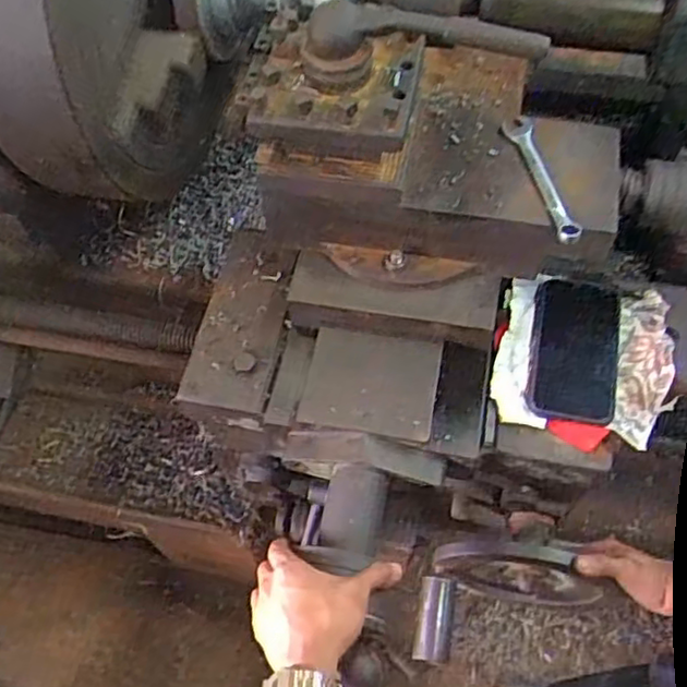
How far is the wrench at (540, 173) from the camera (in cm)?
72.3
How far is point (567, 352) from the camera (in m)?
0.781
